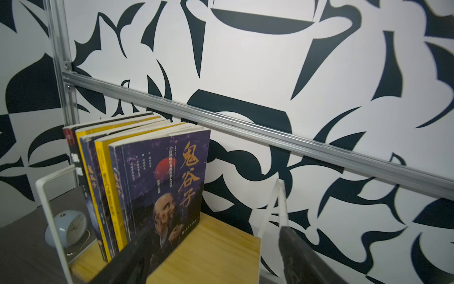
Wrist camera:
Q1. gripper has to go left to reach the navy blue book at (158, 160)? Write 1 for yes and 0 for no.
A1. 1

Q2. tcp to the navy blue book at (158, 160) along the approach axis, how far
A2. ~131 mm

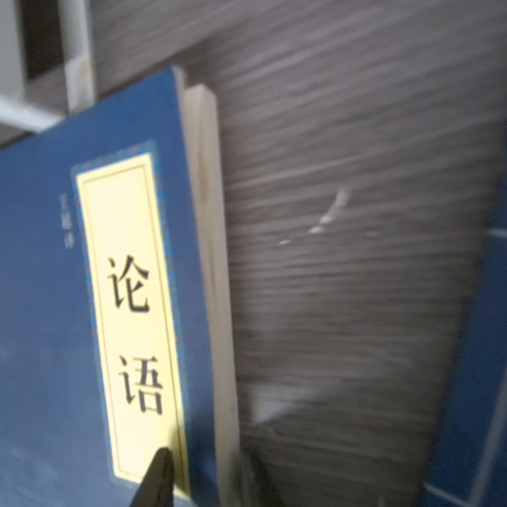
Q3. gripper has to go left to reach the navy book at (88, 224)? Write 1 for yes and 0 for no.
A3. 1

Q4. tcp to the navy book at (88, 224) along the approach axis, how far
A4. ~32 mm

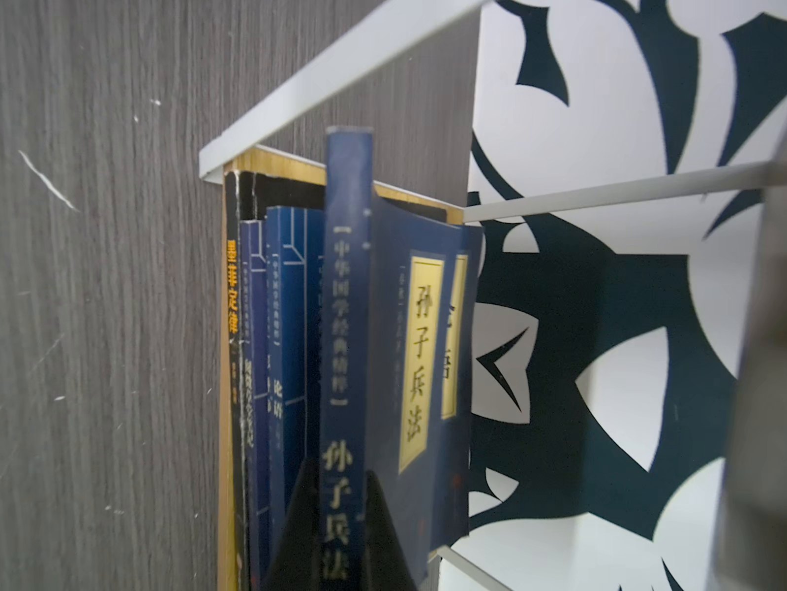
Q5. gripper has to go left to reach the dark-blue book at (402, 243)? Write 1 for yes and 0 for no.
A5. 0

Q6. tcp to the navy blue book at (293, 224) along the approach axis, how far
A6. ~56 mm

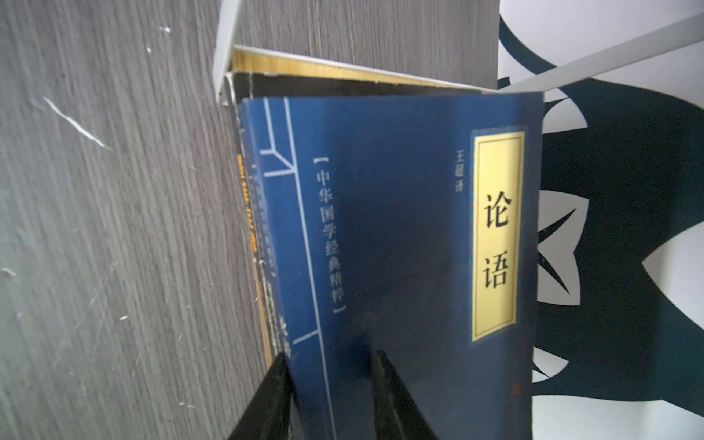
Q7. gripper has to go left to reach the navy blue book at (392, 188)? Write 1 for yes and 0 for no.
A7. 0

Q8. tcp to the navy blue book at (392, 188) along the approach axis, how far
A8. ~23 mm

